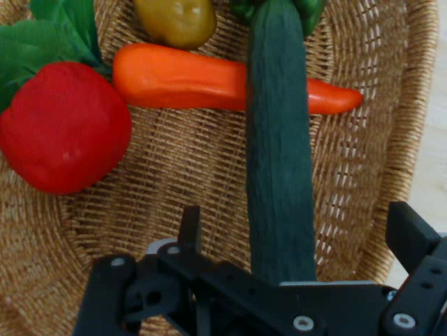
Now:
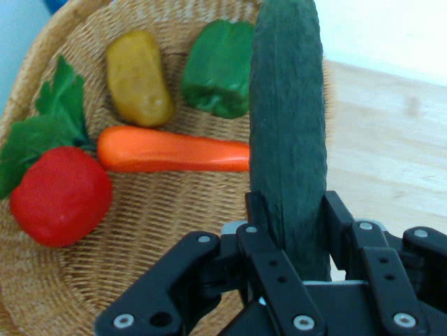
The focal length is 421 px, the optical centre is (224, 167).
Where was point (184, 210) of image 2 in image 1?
[221, 159]
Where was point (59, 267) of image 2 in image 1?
[61, 219]
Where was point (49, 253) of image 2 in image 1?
[47, 201]
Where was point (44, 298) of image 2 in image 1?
[40, 258]
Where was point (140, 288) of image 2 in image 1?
on the gripper
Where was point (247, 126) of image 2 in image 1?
[307, 55]
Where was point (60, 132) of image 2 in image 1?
[65, 45]
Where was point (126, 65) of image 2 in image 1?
out of view
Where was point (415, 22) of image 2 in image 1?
out of view
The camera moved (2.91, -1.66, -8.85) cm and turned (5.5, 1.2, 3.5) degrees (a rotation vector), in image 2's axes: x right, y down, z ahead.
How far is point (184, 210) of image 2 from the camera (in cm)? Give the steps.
Same point in image 1: (221, 159)
Lens distortion: small
Corrected for the turn = (221, 159) rotated by (-5.5, -1.2, -3.5) degrees = (213, 200)
Shift in x = 213 - 184 = 29 px
Pixels from centre = 213 - 224 = -11 px
Depth = (focal length · move right - pixels from centre · move ahead) / shift = (421 · 2.91 - (-11) · (-8.85)) / 29 = (1225.11 - 97.35) / 29 = 1127.76 / 29 = 38.9 cm
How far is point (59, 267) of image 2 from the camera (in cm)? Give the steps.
Same point in image 1: (61, 219)
Lens distortion: small
Corrected for the turn = (61, 219) rotated by (-5.5, -1.2, -3.5) degrees = (53, 272)
Shift in x = 53 - 59 = -6 px, too small to triangulate
Depth by eye ≈ 37.9 cm
